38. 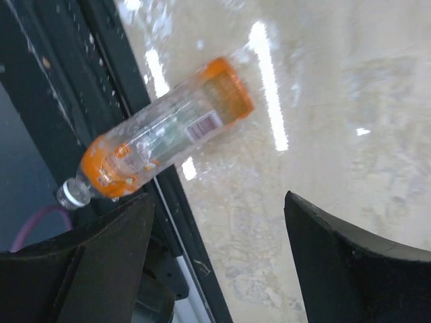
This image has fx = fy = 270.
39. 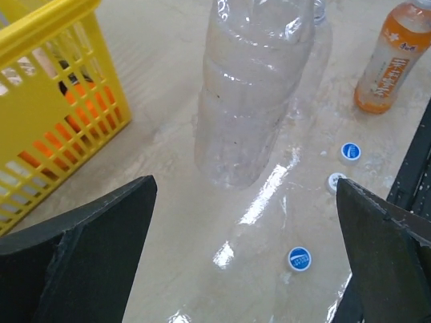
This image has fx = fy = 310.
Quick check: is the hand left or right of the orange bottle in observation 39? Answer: left
